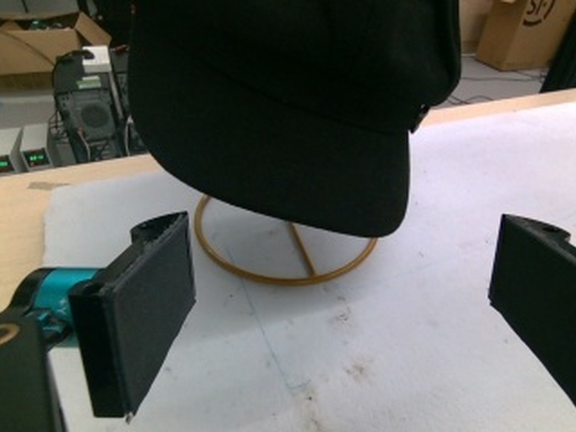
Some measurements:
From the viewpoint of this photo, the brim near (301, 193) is 0.179 metres away.
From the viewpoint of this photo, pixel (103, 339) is 0.067 metres away.
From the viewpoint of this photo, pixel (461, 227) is 0.345 metres away.
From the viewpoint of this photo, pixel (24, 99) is 2.091 metres away.
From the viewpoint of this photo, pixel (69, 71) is 1.400 metres away.
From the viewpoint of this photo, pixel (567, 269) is 0.073 metres away.
